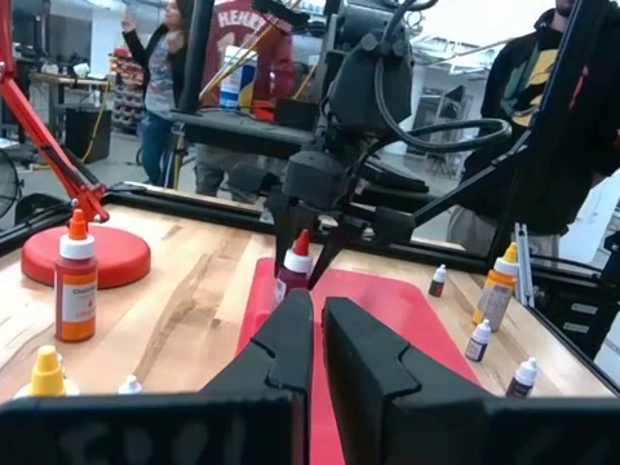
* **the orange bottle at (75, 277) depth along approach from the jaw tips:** 23.0 centimetres
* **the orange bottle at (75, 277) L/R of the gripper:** left
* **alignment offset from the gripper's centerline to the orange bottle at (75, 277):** left: 19.2 centimetres; down: 10.1 centimetres
